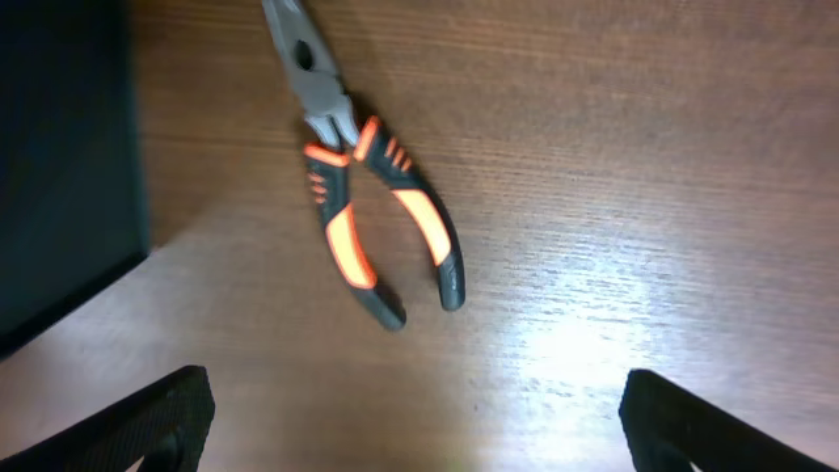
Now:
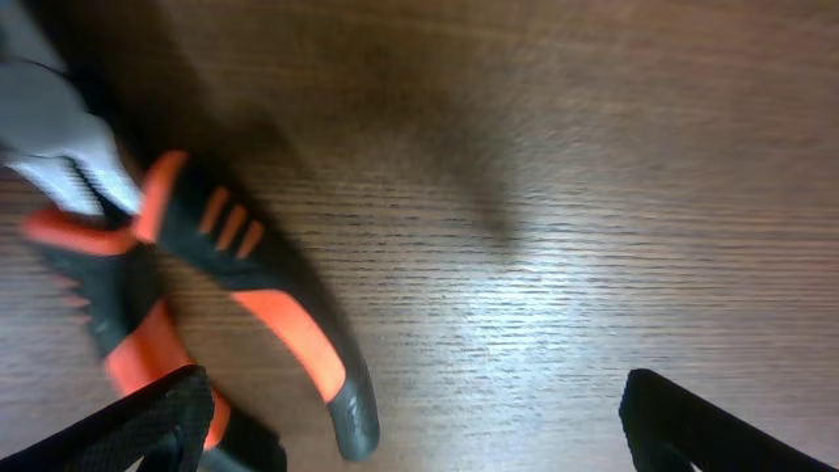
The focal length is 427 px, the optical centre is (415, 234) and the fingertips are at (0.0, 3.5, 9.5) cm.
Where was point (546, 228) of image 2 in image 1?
[577, 172]
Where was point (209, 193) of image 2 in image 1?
[388, 139]
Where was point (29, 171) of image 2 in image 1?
[312, 122]
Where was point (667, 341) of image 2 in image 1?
[667, 262]
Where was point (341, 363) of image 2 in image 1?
[449, 240]
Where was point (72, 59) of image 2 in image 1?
[338, 69]
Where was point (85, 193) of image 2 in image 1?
[334, 134]
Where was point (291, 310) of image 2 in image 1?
[425, 203]
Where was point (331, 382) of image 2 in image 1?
[441, 250]
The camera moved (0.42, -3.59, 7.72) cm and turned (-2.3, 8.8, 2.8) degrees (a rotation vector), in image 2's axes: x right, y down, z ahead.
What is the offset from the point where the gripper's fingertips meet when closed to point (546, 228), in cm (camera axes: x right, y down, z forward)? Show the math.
In image 1: (577, 172)
Lens distortion: small
With the camera's turn undone = (577, 172) rotated by (2.3, -8.8, -2.8) degrees = (503, 151)
Disparity in y = 151 - 228 = -77 px
Pixels from centre = 151 - 234 = -83 px
Depth = (focal length * move down - pixels from centre * move ahead) / disparity = (427 * (-3.59) - (-83) * 7.72) / (-77) = (-1532.93 - (-640.76)) / (-77) = -892.17 / (-77) = 11.6 cm
Right of the camera = (x - centre x) * depth / focal length = (546 - 415) * 11.6 / 427 = 3.6 cm
Down from the camera = (y - centre y) * depth / focal length = (228 - 234) * 11.6 / 427 = -0.2 cm
Offset = (right, down, depth) - fingertips = (3.6, -0.2, 11.6) - (0.0, 3.5, 9.5) = (3.6, -3.7, 2.1) cm
If I closed now, would that point be between the fingertips? no
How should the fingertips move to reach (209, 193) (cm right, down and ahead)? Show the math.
In image 1: (388, 139)
Lens distortion: small
With the camera's turn undone = (388, 139) rotated by (2.3, -8.8, -2.8) degrees = (315, 122)
Disparity in x = 315 - 209 = 106 px
Pixels from centre = 315 - 415 = -100 px
Depth = (focal length * move right - pixels from centre * move ahead) / disparity = (427 * 0.42 - (-100) * 7.72) / 106 = (179.34 - (-772)) / 106 = 951.34 / 106 = 9.0 cm
Right of the camera = (x - centre x) * depth / focal length = (209 - 415) * 9.0 / 427 = -4.3 cm
Down from the camera = (y - centre y) * depth / focal length = (193 - 234) * 9.0 / 427 = -0.9 cm
Offset = (right, down, depth) - fingertips = (-4.3, -0.9, 9.0) - (0.0, 3.5, 9.5) = (-4.3, -4.4, -0.5) cm
If I closed now, would that point be between the fingertips? no
